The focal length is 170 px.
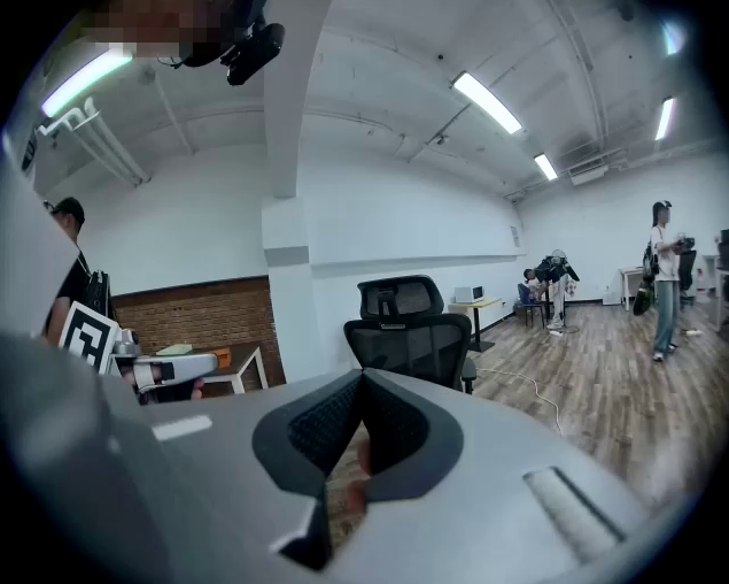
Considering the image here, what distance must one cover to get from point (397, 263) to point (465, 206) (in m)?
1.96

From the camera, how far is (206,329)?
1482mm

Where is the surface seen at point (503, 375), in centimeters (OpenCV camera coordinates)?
(158.6, 96.3, 156.8)

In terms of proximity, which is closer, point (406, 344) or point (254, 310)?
point (406, 344)

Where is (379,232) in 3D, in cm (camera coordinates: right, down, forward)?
(18.6, -73.7, 208.4)

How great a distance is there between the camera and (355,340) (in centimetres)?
75.1

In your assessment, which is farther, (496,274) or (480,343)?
(496,274)

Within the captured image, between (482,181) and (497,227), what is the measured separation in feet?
3.50

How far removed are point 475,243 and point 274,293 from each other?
10.832 ft

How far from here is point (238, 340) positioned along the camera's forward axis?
63.37 inches

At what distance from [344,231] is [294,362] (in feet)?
5.00

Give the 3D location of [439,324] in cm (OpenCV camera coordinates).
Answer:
(26.2, 11.6, 57.7)

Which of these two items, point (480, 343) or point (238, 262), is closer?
point (238, 262)

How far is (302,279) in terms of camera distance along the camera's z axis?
5.570 ft

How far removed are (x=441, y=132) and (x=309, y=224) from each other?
6.984 feet

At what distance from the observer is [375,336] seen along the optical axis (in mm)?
676

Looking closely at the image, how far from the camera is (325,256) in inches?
71.99

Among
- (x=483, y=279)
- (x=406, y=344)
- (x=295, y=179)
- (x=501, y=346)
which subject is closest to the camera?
(x=406, y=344)

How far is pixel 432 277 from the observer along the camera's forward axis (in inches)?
97.69

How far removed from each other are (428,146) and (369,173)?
1.01 m

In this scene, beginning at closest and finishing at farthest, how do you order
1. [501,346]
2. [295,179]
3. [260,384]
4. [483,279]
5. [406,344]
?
[406,344], [295,179], [260,384], [501,346], [483,279]

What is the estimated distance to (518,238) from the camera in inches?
141.90

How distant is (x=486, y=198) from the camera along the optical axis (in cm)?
310.8
